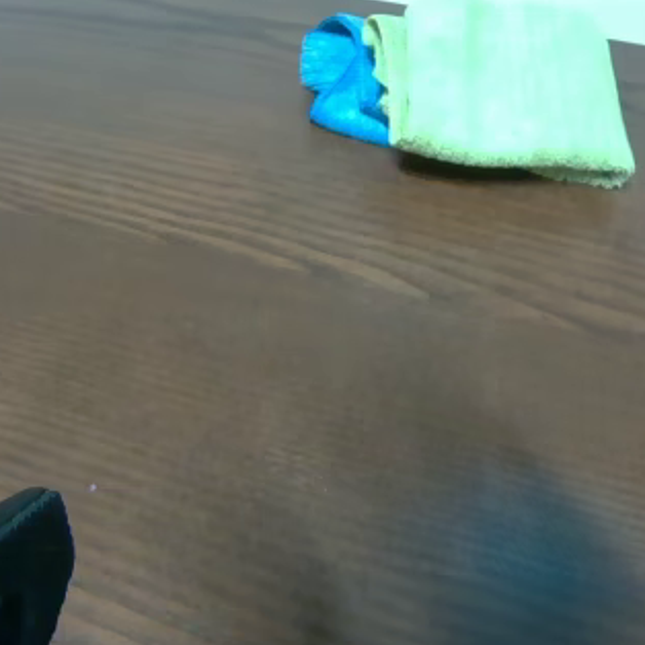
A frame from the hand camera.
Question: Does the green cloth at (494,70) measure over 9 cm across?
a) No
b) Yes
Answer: b)

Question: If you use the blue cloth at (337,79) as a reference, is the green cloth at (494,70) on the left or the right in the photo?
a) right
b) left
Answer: a)

